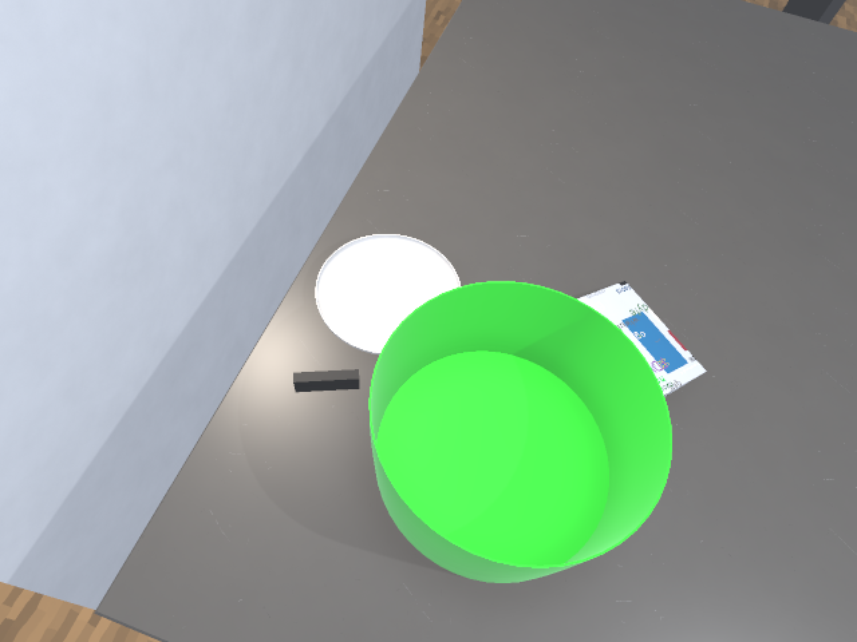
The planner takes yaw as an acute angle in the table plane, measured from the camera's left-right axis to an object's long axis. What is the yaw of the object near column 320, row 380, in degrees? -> 6
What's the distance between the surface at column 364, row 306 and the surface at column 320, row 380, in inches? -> 4
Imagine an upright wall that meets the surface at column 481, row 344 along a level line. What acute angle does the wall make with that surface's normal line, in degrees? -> 85
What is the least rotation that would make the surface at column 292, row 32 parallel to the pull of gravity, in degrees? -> 0
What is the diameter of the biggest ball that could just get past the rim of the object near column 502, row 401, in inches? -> 9
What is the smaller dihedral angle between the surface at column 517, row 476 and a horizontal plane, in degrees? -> 0
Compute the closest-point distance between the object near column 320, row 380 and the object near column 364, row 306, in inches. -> 1
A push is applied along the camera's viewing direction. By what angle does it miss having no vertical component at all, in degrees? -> 57
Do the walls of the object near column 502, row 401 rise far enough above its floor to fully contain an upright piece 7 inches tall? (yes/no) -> no
